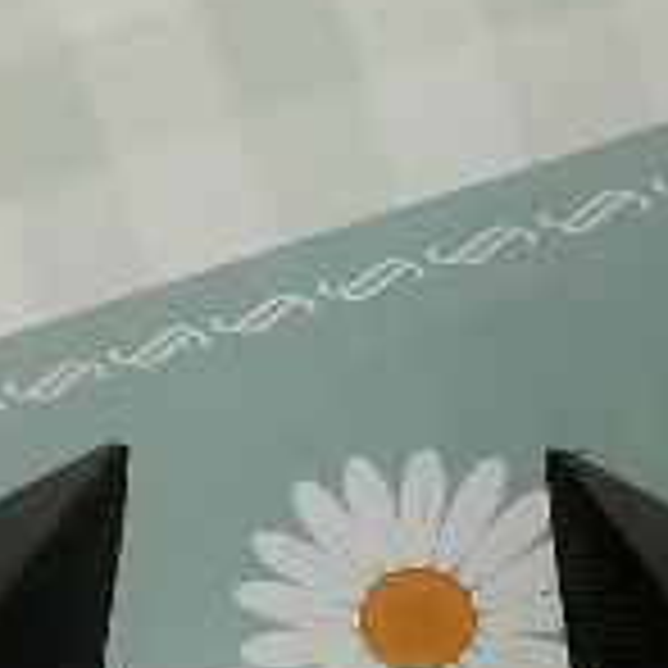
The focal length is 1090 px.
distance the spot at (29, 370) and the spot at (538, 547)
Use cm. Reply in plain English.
distance from the spot at (29, 370) to the spot at (538, 547) is roughly 17.1 cm
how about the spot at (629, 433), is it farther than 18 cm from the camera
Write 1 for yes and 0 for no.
1
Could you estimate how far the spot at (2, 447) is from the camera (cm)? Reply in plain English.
From where the picture was taken, the spot at (2, 447) is about 35.2 cm away.
